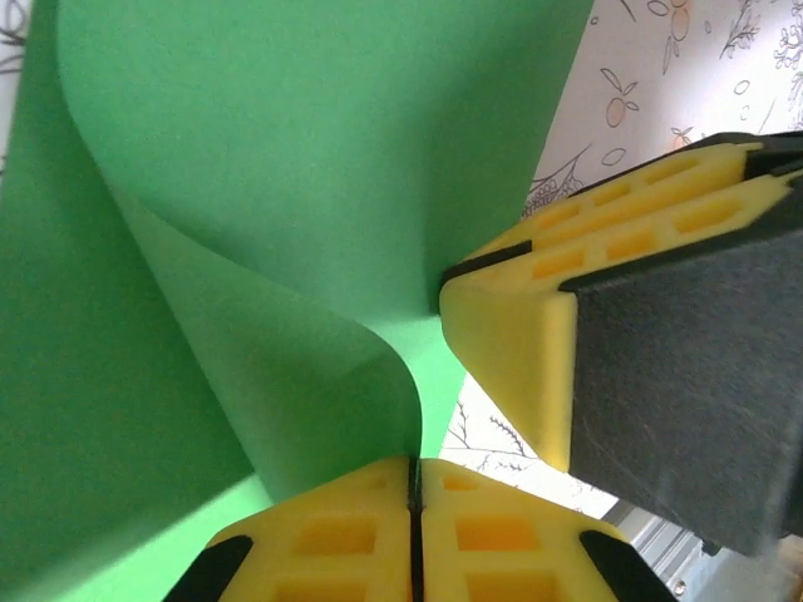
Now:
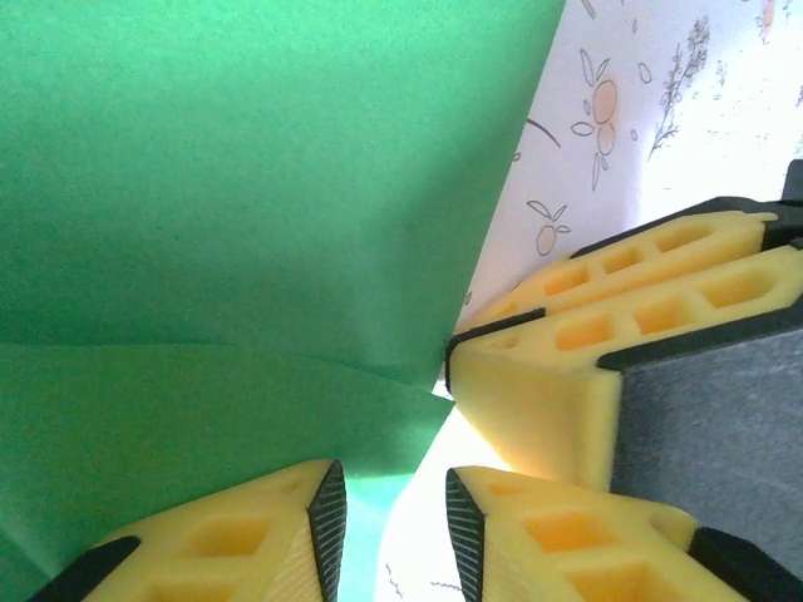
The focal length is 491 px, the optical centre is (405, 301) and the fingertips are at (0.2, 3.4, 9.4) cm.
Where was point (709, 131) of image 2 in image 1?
[785, 41]
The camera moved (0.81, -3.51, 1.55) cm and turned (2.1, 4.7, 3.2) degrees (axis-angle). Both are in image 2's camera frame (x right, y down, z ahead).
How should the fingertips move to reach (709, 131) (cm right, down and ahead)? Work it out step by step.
Same point in image 1: (785, 41)
Lens distortion: small
With the camera's turn undone = (785, 41) rotated by (-2.1, -4.7, -3.2) degrees = (705, 59)
Shift in y = 59 - 131 = -72 px
Pixels from centre = 59 - 301 = -242 px
Depth = (focal length * move down - pixels from centre * move ahead) / shift = (491 * (-3.51) - (-242) * 1.55) / (-72) = (-1723.41 - (-375.1)) / (-72) = -1348.31 / (-72) = 18.7 cm
Right of the camera: about 11.8 cm
Down from the camera: about -6.6 cm
Offset = (right, down, depth) - fingertips = (11.8, -6.6, 18.7) - (0.2, 3.4, 9.4) = (11.6, -10.0, 9.3) cm
Between the fingers? no
